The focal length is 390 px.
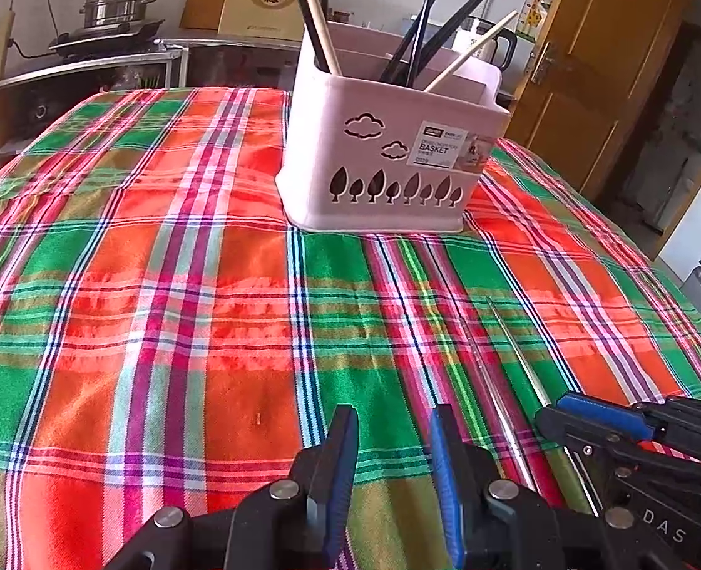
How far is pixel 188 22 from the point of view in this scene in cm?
110.9

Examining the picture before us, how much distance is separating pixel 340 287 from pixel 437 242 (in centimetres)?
9.7

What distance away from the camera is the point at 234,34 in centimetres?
103.2

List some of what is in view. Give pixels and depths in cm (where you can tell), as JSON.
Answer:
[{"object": "wooden door", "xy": [596, 35], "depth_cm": 103.0}, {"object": "pink utensil basket", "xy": [383, 154], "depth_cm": 24.5}, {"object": "plaid tablecloth", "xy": [107, 317], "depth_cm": 17.1}, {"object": "steel pot", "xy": [117, 3]}]

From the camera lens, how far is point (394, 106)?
220 millimetres

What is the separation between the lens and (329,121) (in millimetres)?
219

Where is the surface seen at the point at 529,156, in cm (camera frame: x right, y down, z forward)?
(29.8, -22.7, 58.3)

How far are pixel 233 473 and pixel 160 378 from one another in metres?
0.055

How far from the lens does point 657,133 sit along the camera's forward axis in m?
2.393

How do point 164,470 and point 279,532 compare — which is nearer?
point 279,532

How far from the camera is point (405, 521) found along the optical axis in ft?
0.422

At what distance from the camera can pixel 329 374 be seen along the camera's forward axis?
0.177 meters

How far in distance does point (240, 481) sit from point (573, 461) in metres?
0.162

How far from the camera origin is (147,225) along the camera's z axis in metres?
0.228

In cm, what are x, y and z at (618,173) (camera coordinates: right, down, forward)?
(218.5, -99.1, 255.1)

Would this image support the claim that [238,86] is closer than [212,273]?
No

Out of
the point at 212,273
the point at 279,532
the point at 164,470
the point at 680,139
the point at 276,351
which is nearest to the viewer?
the point at 279,532
